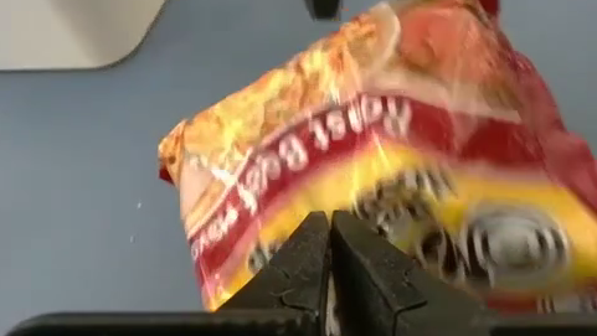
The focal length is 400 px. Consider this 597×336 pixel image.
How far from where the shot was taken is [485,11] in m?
0.125

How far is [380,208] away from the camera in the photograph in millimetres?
103

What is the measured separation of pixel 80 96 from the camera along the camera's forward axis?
0.798 ft

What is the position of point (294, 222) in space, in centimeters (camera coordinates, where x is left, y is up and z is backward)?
(0.1, -1.5, -10.9)

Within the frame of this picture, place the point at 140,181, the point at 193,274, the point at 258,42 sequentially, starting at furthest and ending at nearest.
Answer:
the point at 258,42
the point at 140,181
the point at 193,274

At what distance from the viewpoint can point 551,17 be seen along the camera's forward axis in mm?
208

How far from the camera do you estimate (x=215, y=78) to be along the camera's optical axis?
0.753 ft

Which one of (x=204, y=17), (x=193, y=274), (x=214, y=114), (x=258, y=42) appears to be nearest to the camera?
(x=214, y=114)

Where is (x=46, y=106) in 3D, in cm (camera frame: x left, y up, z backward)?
(15.6, 3.8, -24.3)

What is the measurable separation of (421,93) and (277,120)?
42 millimetres

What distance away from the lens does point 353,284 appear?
0.265ft

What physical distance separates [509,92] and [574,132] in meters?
0.081

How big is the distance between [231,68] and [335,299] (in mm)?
170

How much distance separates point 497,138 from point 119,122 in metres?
0.193

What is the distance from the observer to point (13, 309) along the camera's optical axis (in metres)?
0.168

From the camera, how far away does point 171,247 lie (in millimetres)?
171

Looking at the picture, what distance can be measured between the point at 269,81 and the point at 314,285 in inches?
3.20

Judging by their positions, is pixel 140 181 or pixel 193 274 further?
pixel 140 181

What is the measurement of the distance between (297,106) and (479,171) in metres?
0.054

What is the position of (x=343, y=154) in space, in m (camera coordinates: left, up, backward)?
(-0.012, 0.004, -0.110)

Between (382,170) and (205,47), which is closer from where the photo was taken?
(382,170)

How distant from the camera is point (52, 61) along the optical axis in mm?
252

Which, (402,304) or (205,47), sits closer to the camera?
(402,304)
